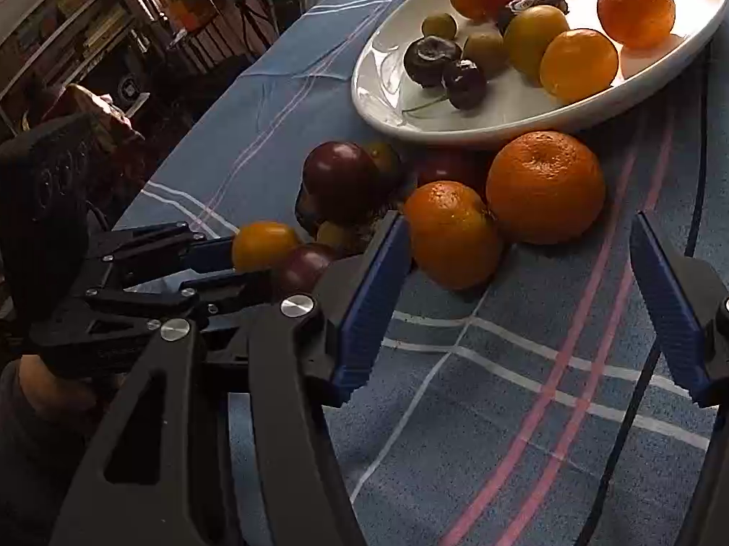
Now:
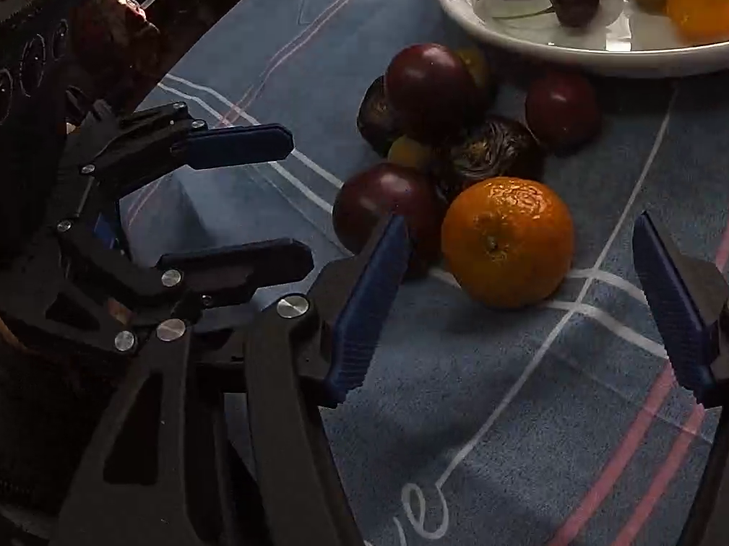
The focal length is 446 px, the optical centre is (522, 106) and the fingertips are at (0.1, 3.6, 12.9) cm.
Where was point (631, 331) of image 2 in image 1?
[505, 369]
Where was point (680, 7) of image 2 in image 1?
[551, 76]
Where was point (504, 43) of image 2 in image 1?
[401, 134]
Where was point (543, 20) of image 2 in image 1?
[443, 107]
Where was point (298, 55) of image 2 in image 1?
[256, 158]
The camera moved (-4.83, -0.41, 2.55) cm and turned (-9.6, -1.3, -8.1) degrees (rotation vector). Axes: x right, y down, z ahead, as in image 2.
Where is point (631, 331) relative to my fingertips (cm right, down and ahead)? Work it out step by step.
In image 1: (505, 369)
Lens distortion: too large to triangulate
Estimated depth ≈ 12.4 cm
Right of the camera ≈ 3.4 cm
Down from the camera ≈ 7.1 cm
From the fingertips = (right, down, depth) - fingertips = (3.4, 7.1, 12.4) - (0.1, 3.6, 12.9) = (3.3, 3.5, -0.5) cm
Between the fingers? no
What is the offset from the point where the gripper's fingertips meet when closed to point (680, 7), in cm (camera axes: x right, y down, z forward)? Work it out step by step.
In image 1: (551, 76)
Lens distortion: too large to triangulate
Estimated depth ≈ 18.8 cm
Right of the camera ≈ 7.1 cm
Down from the camera ≈ -4.5 cm
From the fingertips = (right, down, depth) - fingertips = (7.1, -4.5, 18.8) - (0.1, 3.6, 12.9) = (7.0, -8.1, 5.9) cm
Between the fingers? no
